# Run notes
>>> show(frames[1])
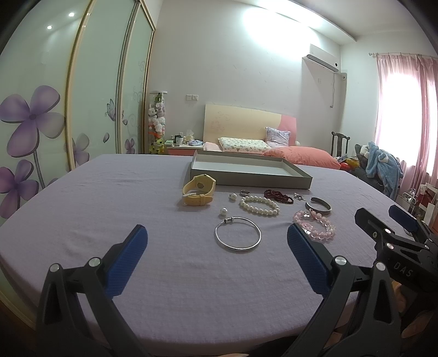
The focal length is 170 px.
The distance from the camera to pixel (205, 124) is 2.29 meters.
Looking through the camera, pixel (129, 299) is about 0.12 meters away.
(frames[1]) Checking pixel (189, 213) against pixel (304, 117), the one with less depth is pixel (189, 213).
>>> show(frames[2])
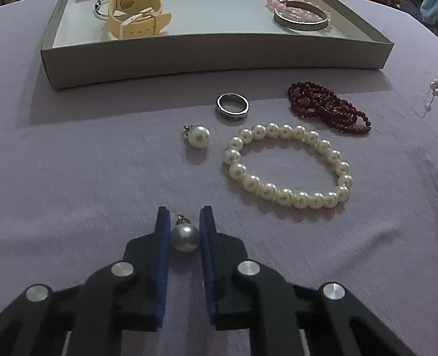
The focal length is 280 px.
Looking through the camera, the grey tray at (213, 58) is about 0.19 meters away.
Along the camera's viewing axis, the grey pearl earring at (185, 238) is 0.12 meters out.
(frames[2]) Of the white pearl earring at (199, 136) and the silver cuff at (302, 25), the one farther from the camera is the silver cuff.
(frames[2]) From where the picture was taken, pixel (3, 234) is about 0.11 meters away.
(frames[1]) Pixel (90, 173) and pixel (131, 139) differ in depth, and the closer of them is pixel (90, 173).
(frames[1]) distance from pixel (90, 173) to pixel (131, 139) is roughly 1.61 meters
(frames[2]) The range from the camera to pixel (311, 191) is 0.15 meters.
